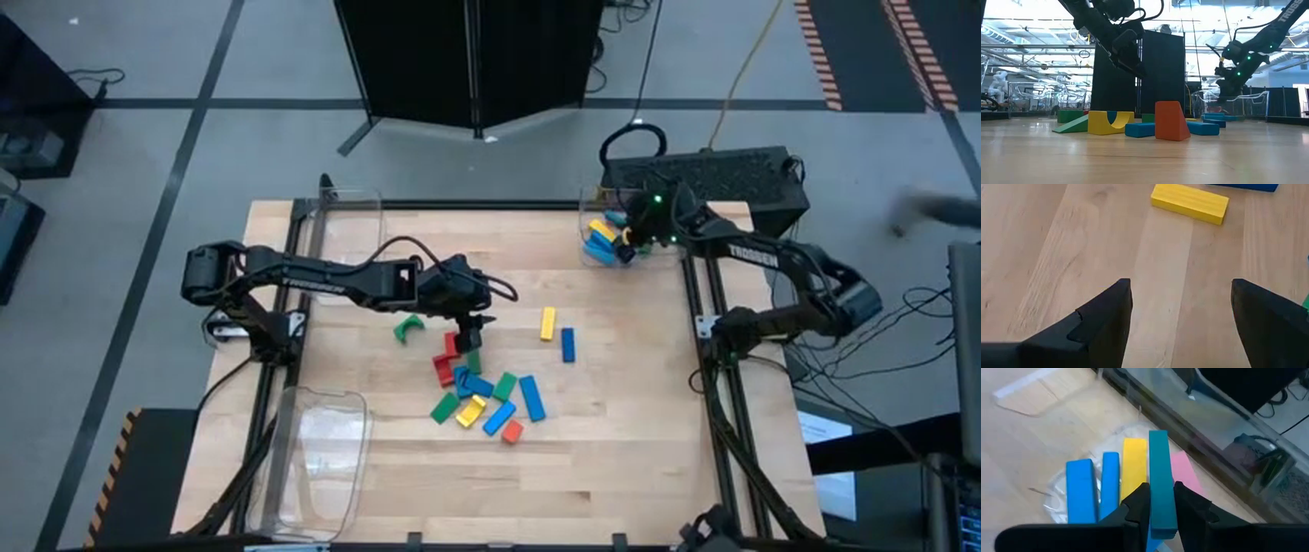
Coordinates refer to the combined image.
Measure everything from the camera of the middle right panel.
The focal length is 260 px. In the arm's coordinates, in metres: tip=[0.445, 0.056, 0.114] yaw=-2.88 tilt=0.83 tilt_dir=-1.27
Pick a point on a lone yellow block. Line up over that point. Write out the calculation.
Lone yellow block: at (1190, 201)
Where the gripper would land: (1175, 338)
Offset right in the picture: about 0.017 m
Offset up in the picture: about 0.122 m
Picture right, in the arm's axes = (cos(yaw), sin(yaw)) = (cos(-2.88), sin(-2.88)) = (-0.966, -0.259)
Picture up, in the arm's axes = (-sin(yaw), cos(yaw)) = (0.259, -0.966)
Move = offset right * picture right + offset up * picture up = 0.017 * (-0.966, -0.259) + 0.122 * (0.259, -0.966) = (0.015, -0.122) m
Goal = tip + move = (0.445, 0.056) + (0.015, -0.122) = (0.460, -0.066) m
Length of the move = sqrt(0.015^2 + (-0.122)^2) = 0.123 m
Lined up before the move (within 0.02 m)? 0.123 >= 0.02, so no
